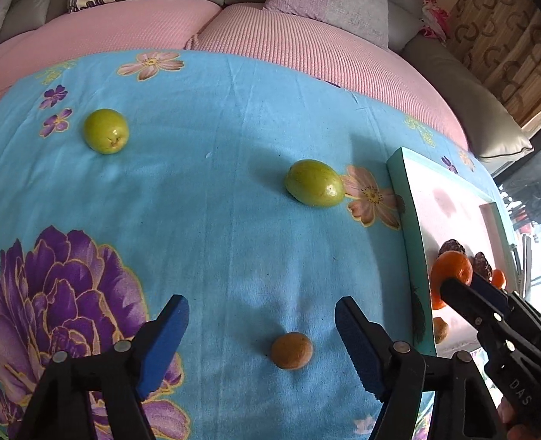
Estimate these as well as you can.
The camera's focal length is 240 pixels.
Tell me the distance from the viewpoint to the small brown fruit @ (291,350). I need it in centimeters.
12.6
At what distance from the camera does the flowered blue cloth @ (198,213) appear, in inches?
6.7
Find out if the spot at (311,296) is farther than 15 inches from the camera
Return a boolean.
false
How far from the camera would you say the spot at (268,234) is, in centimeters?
17.7
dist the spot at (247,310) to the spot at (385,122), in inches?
12.8
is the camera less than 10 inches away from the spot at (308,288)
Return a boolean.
true
